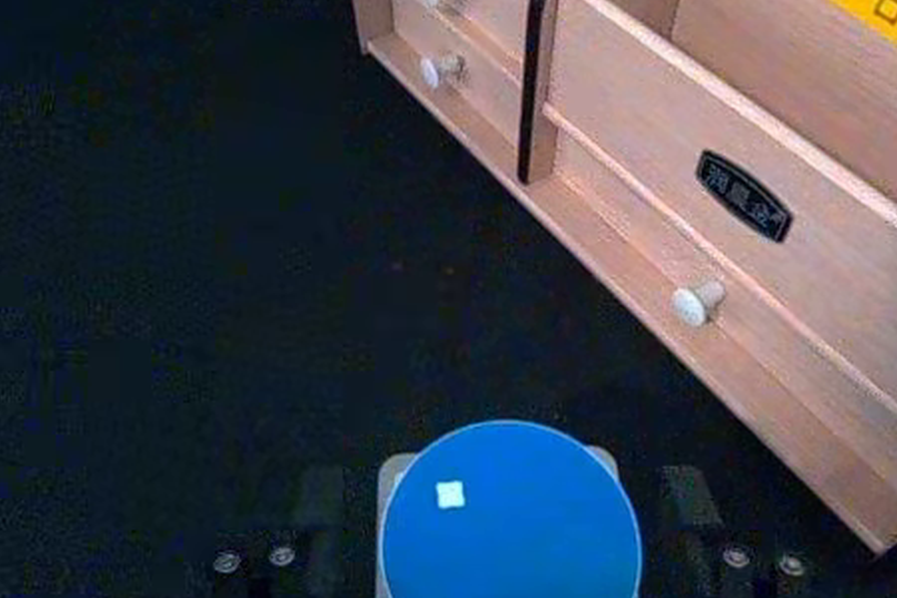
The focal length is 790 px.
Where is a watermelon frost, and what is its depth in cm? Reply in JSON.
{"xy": [511, 541], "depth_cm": 16.0}
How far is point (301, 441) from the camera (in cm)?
23.6
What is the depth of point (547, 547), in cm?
15.9
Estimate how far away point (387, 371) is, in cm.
25.1
